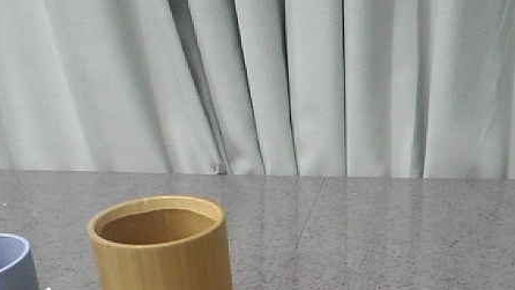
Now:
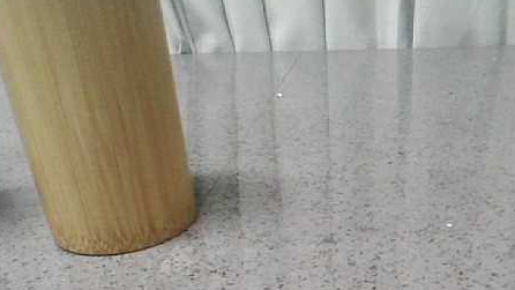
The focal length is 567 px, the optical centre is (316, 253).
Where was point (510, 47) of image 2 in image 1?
[511, 183]
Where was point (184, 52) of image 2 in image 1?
[220, 173]
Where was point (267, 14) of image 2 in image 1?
[295, 145]
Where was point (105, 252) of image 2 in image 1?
out of view
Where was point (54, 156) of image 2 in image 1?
out of view
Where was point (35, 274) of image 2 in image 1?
out of view
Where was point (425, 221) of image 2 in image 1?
out of view
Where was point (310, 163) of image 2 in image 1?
out of view
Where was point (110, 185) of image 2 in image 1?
out of view
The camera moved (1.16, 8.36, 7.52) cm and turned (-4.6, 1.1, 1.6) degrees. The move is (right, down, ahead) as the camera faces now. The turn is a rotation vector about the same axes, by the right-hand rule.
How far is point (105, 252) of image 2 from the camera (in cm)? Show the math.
In image 1: out of view, so can't triangulate
Estimated depth: about 30.1 cm
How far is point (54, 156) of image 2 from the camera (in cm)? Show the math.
In image 1: out of view, so can't triangulate
Estimated depth: about 27.6 cm
